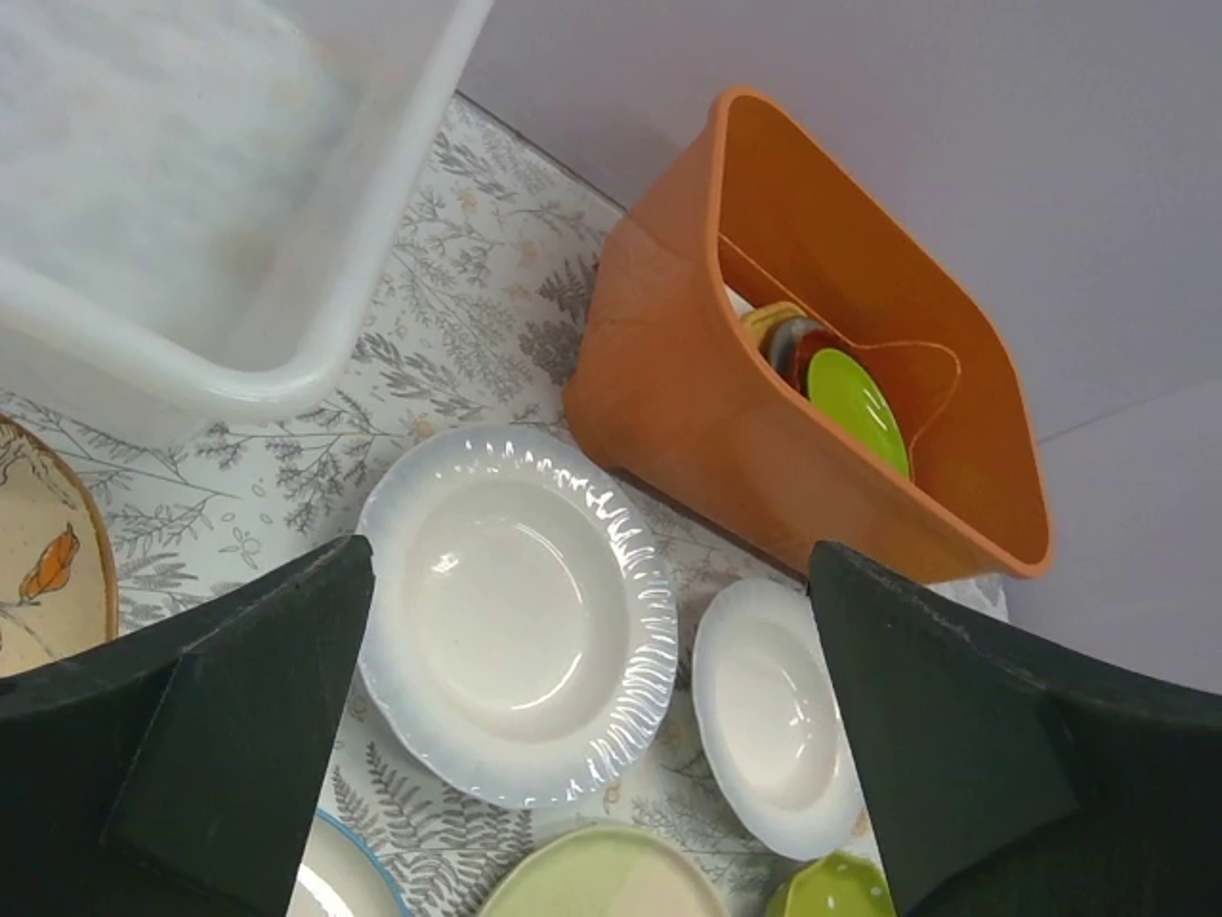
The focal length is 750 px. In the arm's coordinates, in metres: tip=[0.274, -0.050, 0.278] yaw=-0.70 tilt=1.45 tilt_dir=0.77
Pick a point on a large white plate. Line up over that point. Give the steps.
Large white plate: at (520, 658)
Spot straight below the gripper: (216, 741)
Error right in the picture ≈ 0.145 m
Error up in the picture ≈ 0.062 m
Picture right, in the arm's axes = (cos(yaw), sin(yaw)) = (cos(-0.70), sin(-0.70)) = (0.765, -0.644)
Picture up, in the arm's axes = (-sin(yaw), cos(yaw)) = (0.644, 0.765)
Move = error right × picture right + error up × picture up = 0.145 × (0.765, -0.644) + 0.062 × (0.644, 0.765) = (0.151, -0.046) m
New position = tip + move = (0.274, -0.050) + (0.151, -0.046) = (0.425, -0.096) m
Length of the move = √(0.151² + (-0.046)²) = 0.158 m
Lined up to begin with (within 0.02 m)? 0.158 ≥ 0.02, so no
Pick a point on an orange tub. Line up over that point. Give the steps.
Orange tub: at (673, 400)
Spot straight below the gripper: (216, 741)
Error right in the picture ≈ 0.179 m
Error up in the picture ≈ 0.202 m
Picture right, in the arm's axes = (cos(yaw), sin(yaw)) = (cos(-0.70), sin(-0.70)) = (0.765, -0.644)
Picture up, in the arm's axes = (-sin(yaw), cos(yaw)) = (0.644, 0.765)
Move = error right × picture right + error up × picture up = 0.179 × (0.765, -0.644) + 0.202 × (0.644, 0.765) = (0.267, 0.039) m
New position = tip + move = (0.274, -0.050) + (0.267, 0.039) = (0.541, -0.011) m
Length of the move = √(0.267² + 0.039²) = 0.270 m
Lined up to begin with (within 0.02 m)? 0.270 ≥ 0.02, so no
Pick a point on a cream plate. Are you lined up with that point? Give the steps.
Cream plate: at (774, 736)
Spot straight below the gripper: (216, 741)
Error right in the picture ≈ 0.359 m
Error up in the picture ≈ 0.045 m
Picture right, in the arm's axes = (cos(yaw), sin(yaw)) = (cos(-0.70), sin(-0.70)) = (0.765, -0.644)
Picture up, in the arm's axes = (-sin(yaw), cos(yaw)) = (0.644, 0.765)
Move = error right × picture right + error up × picture up = 0.359 × (0.765, -0.644) + 0.045 × (0.644, 0.765) = (0.304, -0.197) m
New position = tip + move = (0.274, -0.050) + (0.304, -0.197) = (0.578, -0.247) m
Length of the move = √(0.304² + (-0.197)²) = 0.362 m
Lined up (within 0.02 m)? 0.362 ≥ 0.02, so no
